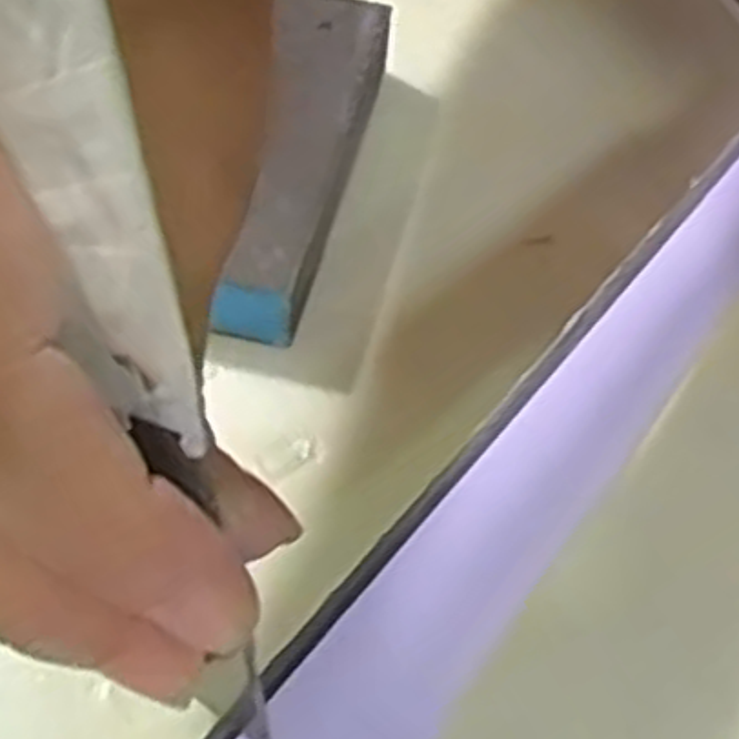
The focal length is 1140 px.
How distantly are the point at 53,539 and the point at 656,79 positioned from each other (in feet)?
0.879

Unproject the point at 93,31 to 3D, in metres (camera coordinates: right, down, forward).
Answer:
(-0.025, -0.030, 0.101)

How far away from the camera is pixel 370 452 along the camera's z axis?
26.1 centimetres

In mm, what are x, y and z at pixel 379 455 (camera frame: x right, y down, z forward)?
(2, 20, 261)

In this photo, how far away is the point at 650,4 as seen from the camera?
35.1 centimetres

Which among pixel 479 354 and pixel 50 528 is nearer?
pixel 50 528

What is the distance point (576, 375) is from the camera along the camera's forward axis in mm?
195

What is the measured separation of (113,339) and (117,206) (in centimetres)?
1.6

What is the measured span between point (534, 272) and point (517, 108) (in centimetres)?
5.8

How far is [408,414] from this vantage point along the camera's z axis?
0.268 metres

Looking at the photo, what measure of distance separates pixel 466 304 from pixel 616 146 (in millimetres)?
70

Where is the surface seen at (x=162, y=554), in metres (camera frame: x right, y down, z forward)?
(-0.021, 0.019, 0.117)

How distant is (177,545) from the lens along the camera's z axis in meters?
0.118

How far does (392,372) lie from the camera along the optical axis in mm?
274

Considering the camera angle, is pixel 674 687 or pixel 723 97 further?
pixel 723 97

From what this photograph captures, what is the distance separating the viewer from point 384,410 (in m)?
0.268

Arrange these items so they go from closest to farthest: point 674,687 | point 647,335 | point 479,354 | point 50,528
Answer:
point 50,528 < point 647,335 < point 674,687 < point 479,354

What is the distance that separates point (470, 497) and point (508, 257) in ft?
0.435

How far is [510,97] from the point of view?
1.068 feet

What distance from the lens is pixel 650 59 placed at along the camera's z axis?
13.25 inches

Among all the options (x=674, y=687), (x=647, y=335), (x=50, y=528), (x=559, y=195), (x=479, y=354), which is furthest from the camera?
(x=559, y=195)

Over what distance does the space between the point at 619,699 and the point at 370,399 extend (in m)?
0.087

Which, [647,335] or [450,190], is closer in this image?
[647,335]
